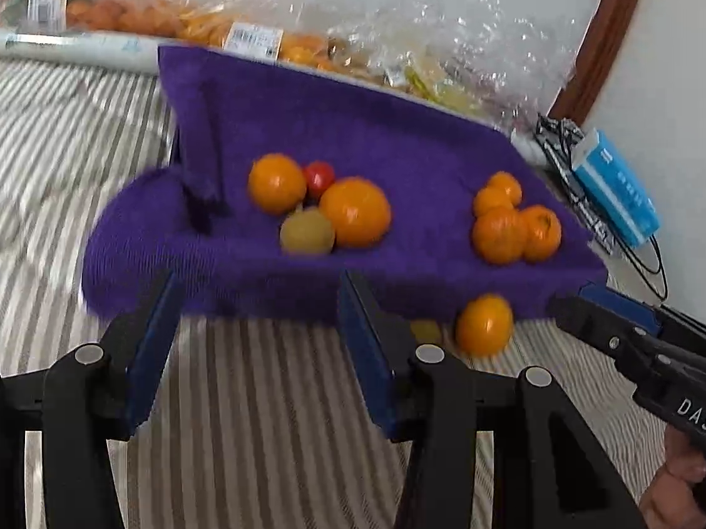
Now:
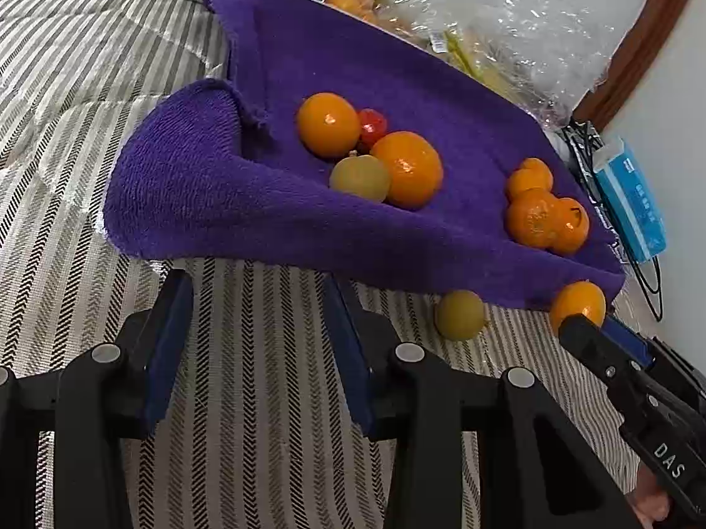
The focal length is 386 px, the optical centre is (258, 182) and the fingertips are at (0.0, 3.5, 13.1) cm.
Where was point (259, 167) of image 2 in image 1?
[206, 240]
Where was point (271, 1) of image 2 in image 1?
[220, 72]
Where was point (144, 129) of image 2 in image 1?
[104, 218]
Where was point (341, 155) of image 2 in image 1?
[289, 211]
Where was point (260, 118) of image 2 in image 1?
[205, 193]
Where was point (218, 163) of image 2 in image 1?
[169, 243]
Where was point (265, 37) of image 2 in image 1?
[216, 110]
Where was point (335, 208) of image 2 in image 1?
[282, 264]
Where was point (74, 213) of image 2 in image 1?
[59, 292]
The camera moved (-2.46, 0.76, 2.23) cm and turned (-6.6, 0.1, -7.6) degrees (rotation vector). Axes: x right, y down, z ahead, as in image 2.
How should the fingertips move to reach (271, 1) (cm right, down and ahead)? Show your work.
Match in image 1: (220, 72)
Lens distortion: too large to triangulate
Depth by eye: about 26.1 cm
Right of the camera: about 1.0 cm
Down from the camera: about -13.3 cm
Offset = (right, down, depth) - fingertips = (1.0, -13.3, 26.1) - (0.0, 3.5, 13.1) = (1.0, -16.8, 13.0) cm
Would the fingertips close on that exact spot? no
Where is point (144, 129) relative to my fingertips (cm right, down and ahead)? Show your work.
Match in image 1: (104, 218)
Lens distortion: too large to triangulate
Depth by eye: about 12.8 cm
Right of the camera = (x - centre x) * depth / focal length = (144 - 258) * 12.8 / 386 = -3.8 cm
Down from the camera = (y - centre y) * depth / focal length = (129 - 182) * 12.8 / 386 = -1.8 cm
Offset = (right, down, depth) - fingertips = (-3.8, -1.8, 12.8) - (0.0, 3.5, 13.1) = (-3.8, -5.3, -0.3) cm
Would the fingertips close on that exact spot? no
